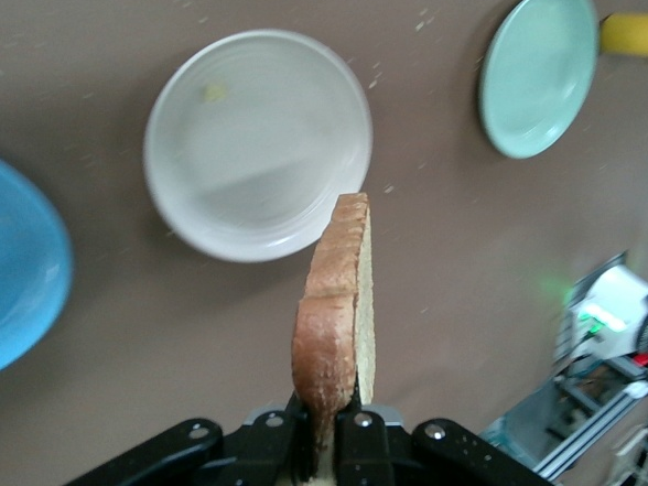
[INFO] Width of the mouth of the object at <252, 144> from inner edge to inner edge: 18.7 cm
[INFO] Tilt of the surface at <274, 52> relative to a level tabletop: 22 deg
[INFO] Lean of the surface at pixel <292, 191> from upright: 87 deg
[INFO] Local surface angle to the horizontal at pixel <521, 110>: 4 deg
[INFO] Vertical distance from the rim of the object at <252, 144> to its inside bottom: 1.7 cm
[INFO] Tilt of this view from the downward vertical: 39 deg
